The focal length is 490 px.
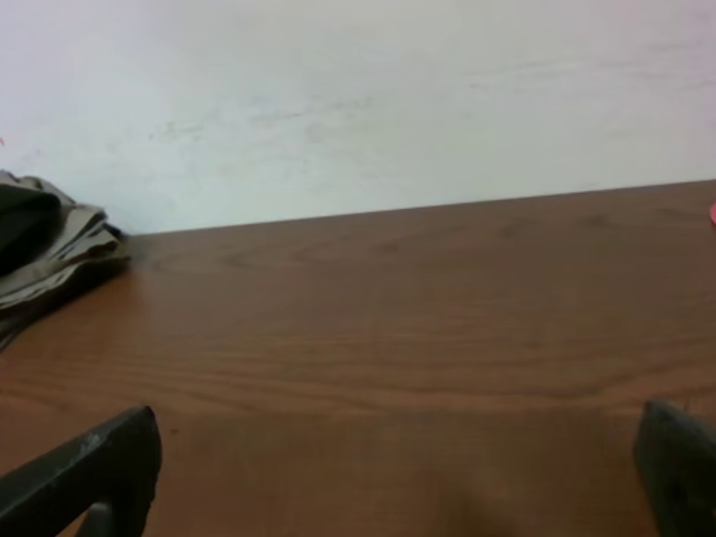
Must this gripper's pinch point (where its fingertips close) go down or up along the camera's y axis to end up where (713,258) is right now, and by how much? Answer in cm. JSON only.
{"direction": "up", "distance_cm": 4.3}

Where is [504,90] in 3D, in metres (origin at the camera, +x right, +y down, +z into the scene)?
(0.160, -0.194, 0.513)

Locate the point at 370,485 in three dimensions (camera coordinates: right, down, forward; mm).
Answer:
(8, 127, 284)

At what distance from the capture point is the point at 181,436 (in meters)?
0.356

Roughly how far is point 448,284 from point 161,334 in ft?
0.919

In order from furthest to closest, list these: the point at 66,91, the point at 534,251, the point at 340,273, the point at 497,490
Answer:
the point at 66,91, the point at 340,273, the point at 534,251, the point at 497,490

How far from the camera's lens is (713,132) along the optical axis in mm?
481

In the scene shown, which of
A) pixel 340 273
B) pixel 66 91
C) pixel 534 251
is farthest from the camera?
pixel 66 91

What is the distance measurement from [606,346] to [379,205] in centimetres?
35.3

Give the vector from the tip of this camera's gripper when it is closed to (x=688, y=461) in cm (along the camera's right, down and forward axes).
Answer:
(4.6, -0.3, -2.1)

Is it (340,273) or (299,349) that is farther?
(340,273)

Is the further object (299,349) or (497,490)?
(299,349)

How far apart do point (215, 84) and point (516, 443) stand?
0.525 meters

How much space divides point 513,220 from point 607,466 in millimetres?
320

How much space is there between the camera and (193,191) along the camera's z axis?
0.683 metres

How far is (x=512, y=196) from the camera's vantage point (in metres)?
0.573

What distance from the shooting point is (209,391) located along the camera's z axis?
392 mm

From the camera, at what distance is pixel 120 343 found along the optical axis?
0.484m

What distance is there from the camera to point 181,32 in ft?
1.885

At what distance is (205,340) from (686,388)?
1.262ft

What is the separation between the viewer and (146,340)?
0.478 m

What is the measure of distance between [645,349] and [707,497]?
0.295 meters

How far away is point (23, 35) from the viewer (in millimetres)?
629

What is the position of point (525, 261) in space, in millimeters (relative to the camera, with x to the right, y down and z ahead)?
(161, -6, 452)

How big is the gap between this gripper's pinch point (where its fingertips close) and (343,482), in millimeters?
217

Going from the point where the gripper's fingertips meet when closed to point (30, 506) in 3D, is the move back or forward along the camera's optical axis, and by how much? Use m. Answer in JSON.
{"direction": "back", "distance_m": 0.027}

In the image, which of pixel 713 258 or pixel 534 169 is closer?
pixel 713 258
